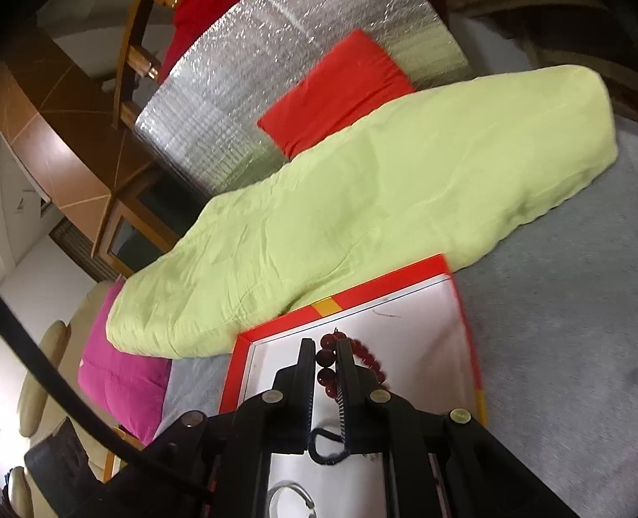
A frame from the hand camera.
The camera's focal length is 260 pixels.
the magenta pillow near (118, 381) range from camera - 417 millimeters.
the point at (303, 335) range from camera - 276 millimeters.
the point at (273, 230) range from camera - 294 millimeters.
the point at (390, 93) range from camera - 505 millimeters.
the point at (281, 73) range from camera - 608 millimeters.
